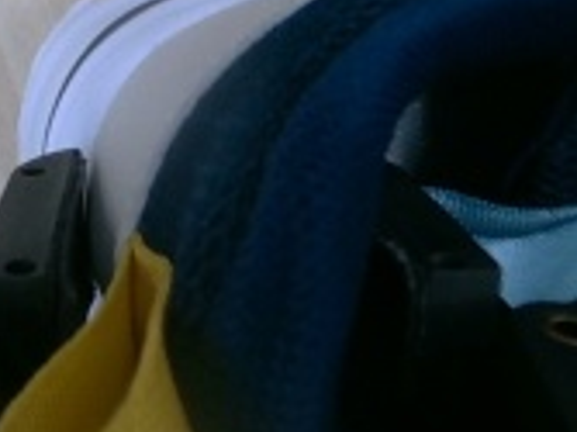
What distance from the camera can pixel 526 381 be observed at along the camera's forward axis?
0.240ft

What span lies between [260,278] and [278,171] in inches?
0.43

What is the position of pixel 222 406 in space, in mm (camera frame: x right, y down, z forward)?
(-6, 17, 69)

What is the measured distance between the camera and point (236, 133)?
7.9cm

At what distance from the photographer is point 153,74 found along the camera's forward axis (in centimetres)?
10.5

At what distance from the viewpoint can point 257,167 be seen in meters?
0.076

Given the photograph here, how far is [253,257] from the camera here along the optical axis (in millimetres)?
72

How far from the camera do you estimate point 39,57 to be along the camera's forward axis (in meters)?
0.140

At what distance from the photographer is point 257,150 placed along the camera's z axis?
7.7 centimetres

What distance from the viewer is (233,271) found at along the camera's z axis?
0.072m

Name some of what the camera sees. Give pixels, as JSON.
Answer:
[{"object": "sneaker", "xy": [513, 81]}]

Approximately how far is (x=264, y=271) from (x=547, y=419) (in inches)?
1.03

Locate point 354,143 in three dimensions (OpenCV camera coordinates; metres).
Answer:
(0.006, -0.007, 0.078)
